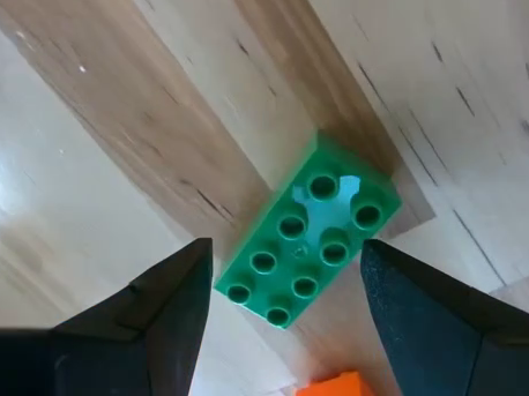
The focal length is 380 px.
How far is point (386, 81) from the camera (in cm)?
11.8
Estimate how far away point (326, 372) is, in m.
0.172
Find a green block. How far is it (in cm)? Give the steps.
Position in the image: (310, 246)
Edges: (267, 208), (346, 264)
Size in pixels = sqrt((346 - 267)^2 + (264 - 208)^2) = 97 px
Real size ≈ 3.0 cm
Distance from the camera = focal length * real size / size in pixels = 380 * 3.0 / 97 = 11.8 cm
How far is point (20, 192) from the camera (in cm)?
15.2
